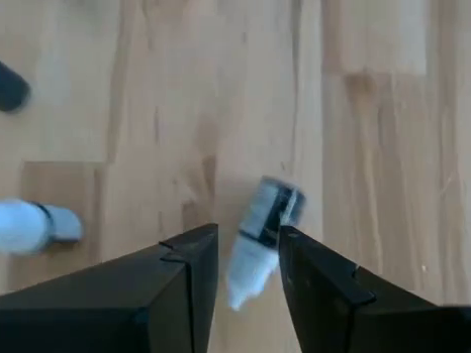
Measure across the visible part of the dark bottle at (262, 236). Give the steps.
Real size ≈ 5.2 cm
Edge pixels: (230, 306), (286, 184)
Size in the image = √((286 - 230)² + (306 - 184)²) = 134 px
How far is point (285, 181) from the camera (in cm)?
13.6
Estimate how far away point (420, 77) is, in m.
0.140
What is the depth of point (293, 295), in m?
0.090
